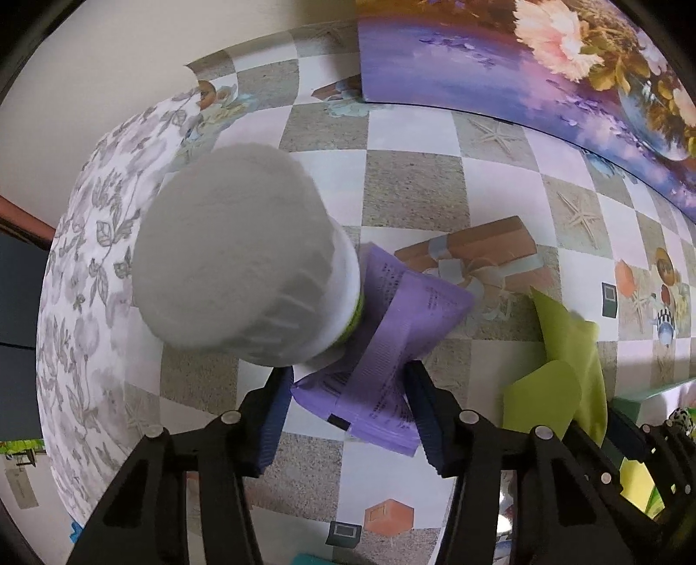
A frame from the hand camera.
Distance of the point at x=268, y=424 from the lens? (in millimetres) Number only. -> 78
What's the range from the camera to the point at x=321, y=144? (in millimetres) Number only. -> 170
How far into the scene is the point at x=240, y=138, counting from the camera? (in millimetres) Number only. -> 183
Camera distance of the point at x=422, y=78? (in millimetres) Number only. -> 144
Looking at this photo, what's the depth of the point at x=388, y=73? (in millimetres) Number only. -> 145
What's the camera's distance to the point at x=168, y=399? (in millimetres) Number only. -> 148
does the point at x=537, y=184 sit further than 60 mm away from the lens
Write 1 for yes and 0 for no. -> 1
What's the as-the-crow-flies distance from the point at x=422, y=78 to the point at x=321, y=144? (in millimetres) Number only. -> 96
